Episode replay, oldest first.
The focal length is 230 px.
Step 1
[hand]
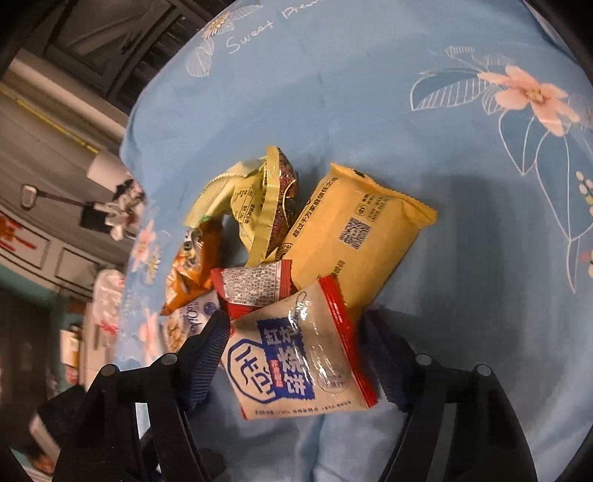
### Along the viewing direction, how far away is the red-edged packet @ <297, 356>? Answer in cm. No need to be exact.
About 10 centimeters.

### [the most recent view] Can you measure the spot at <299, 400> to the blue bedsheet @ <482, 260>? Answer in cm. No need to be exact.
About 12 centimeters.

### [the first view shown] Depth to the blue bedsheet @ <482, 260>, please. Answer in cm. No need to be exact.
About 9 centimeters.

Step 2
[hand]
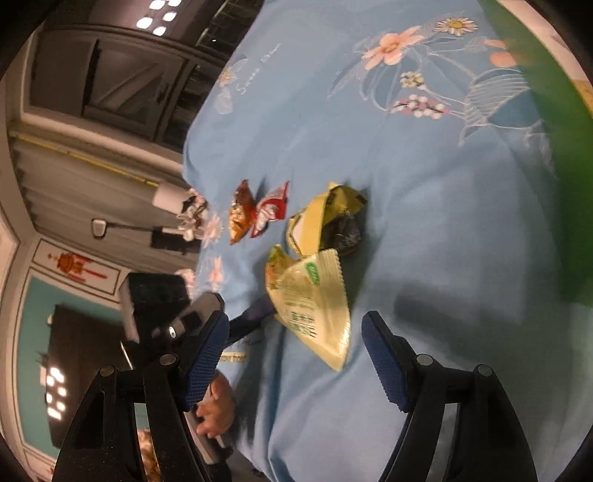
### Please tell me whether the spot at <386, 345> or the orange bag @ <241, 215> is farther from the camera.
The orange bag @ <241, 215>.

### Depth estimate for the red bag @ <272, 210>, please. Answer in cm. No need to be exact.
About 29 centimeters.

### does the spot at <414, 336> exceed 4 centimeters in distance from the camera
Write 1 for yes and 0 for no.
1

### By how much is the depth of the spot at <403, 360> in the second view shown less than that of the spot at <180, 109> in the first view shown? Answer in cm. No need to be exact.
26 centimeters.

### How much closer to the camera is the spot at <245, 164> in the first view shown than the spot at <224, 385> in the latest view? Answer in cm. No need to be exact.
4 centimeters.

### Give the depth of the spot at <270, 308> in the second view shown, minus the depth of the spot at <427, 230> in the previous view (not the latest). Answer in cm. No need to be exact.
10 centimeters.

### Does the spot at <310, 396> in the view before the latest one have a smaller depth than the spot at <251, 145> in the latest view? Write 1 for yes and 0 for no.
1

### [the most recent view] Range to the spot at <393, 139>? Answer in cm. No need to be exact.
About 16 centimeters.

